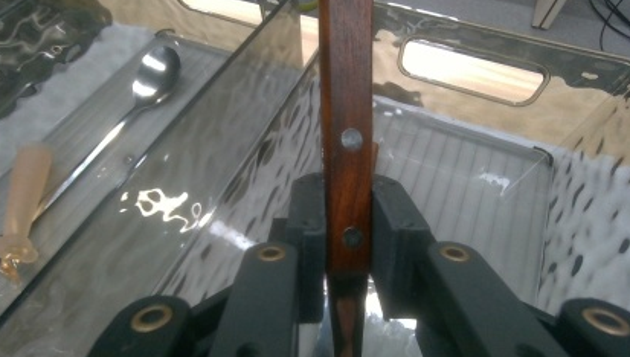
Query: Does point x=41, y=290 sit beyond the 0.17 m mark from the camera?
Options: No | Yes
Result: No
